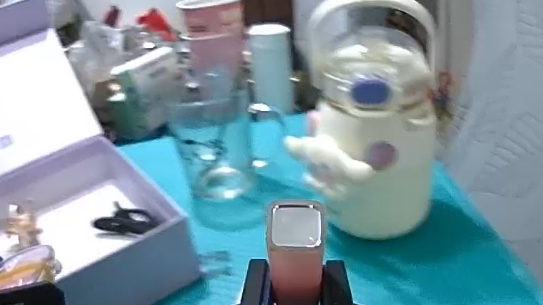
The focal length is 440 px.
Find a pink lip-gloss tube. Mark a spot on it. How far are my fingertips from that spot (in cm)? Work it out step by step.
Where the fingertips would meet: pixel (300, 277), depth ≈ 12.9 cm
Pink lip-gloss tube: pixel (295, 224), depth ≈ 10.8 cm
Forward = object depth - fingertip depth = 10.8 - 12.9 = -2.1 cm
Right of the fingertips ≈ -0.1 cm
Down from the fingertips ≈ -2.0 cm
Straight-line distance = √(forward² + right² + down²) = √((-2.1)² + (-0.1)² + (-2.0)²) = 2.9 cm
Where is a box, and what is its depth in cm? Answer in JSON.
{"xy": [8, 127], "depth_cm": 43.9}
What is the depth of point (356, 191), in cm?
32.0
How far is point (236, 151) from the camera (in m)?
0.421
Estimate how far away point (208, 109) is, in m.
0.389
